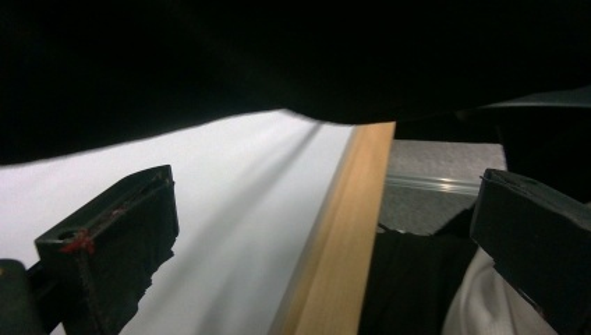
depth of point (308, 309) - 21cm
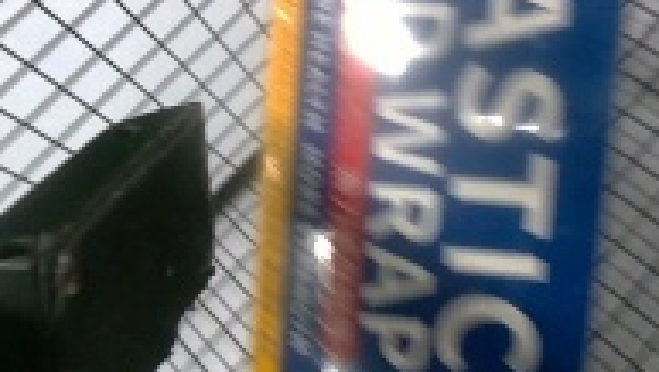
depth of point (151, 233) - 8cm
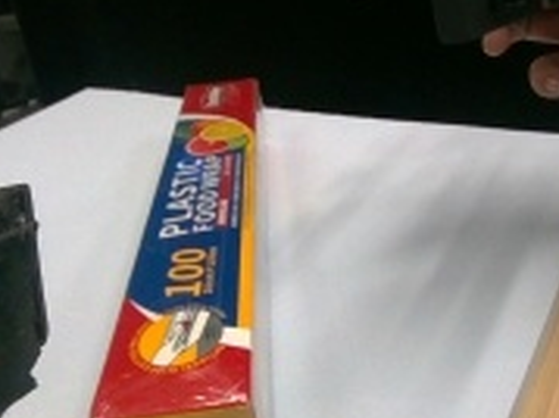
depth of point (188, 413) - 21cm
